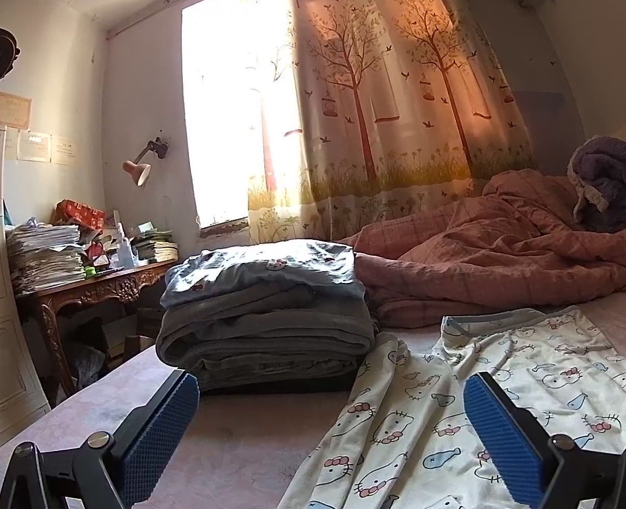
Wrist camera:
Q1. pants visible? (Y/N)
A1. Y

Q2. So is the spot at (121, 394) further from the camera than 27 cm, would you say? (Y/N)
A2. Y

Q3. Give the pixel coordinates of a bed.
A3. (228, 452)

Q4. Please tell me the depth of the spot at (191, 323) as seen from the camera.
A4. 40.3 cm

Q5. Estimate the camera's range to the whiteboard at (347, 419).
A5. whiteboard not visible

